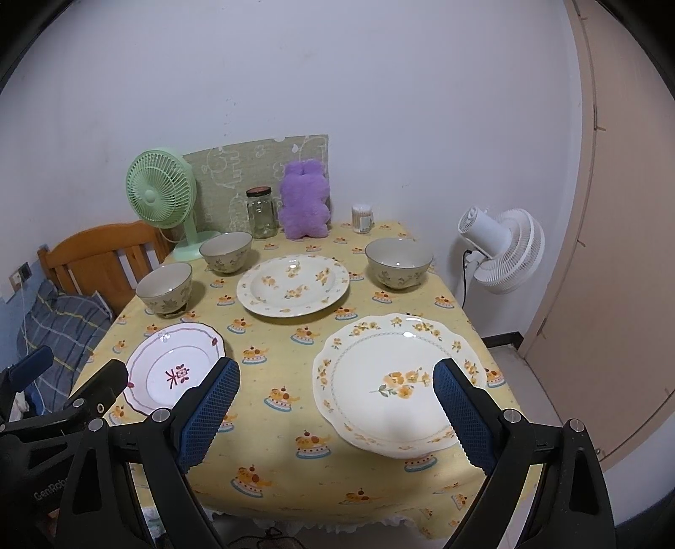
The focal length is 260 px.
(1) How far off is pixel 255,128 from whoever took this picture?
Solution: 632 millimeters
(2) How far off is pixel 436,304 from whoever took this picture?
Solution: 461 millimeters
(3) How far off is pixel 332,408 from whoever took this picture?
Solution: 271 millimeters
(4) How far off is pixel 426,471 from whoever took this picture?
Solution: 217 millimeters
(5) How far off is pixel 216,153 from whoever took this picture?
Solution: 659 millimeters
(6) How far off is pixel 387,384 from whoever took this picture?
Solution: 317 millimeters
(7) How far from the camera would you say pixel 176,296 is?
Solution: 408 millimeters
